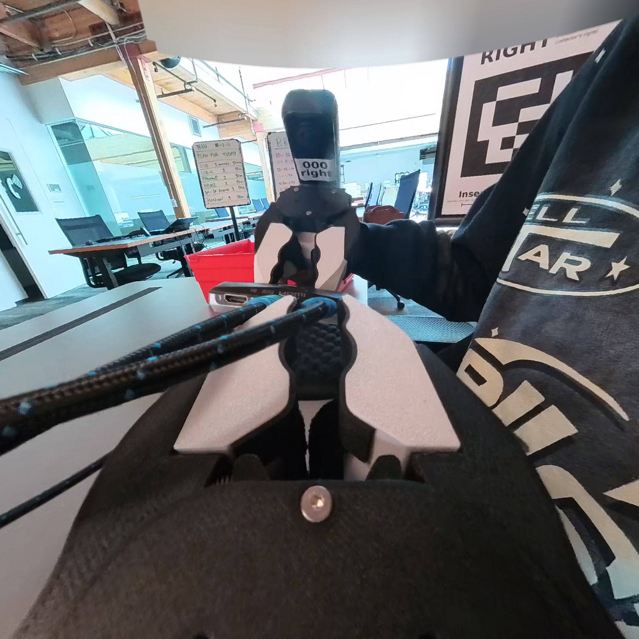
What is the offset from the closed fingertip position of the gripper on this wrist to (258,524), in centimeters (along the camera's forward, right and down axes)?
(-9.7, -1.0, 4.6)

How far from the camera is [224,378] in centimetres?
8.1

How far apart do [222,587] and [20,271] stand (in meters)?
5.725

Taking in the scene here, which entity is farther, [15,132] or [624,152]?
[15,132]

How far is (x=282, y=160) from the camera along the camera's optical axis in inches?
55.56

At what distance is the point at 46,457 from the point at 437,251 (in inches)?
17.62

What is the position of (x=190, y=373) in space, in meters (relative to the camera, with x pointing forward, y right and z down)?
(0.067, -0.032, 0.013)

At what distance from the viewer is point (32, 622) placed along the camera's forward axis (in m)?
0.040

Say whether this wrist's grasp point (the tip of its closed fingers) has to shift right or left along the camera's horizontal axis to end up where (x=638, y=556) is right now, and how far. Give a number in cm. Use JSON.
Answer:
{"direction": "right", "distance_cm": 11.3}

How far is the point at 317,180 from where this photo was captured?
278 millimetres

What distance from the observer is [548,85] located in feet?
1.383

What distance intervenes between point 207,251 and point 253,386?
55.0 cm

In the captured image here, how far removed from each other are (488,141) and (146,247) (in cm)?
263.1

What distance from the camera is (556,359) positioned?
147mm

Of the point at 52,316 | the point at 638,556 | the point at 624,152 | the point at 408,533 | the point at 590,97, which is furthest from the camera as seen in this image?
the point at 52,316

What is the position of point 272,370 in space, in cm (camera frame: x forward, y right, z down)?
(8.4, -1.5, 1.6)

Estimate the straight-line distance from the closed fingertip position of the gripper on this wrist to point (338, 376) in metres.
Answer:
0.132

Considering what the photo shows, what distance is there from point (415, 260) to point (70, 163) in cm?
647.5

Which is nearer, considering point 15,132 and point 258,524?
point 258,524

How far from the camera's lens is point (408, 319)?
488 millimetres

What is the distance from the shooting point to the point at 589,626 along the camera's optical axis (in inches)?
1.54

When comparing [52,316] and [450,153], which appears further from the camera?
[52,316]

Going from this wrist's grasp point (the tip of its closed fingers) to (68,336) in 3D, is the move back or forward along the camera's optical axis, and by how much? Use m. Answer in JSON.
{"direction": "forward", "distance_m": 0.340}

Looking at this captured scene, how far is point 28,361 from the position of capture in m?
0.408

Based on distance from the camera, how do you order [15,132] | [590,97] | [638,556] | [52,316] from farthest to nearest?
[15,132]
[52,316]
[590,97]
[638,556]

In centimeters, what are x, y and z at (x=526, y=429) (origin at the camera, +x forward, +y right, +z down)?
(15.5, 12.0, 6.4)

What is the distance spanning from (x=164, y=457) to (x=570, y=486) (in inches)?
6.67
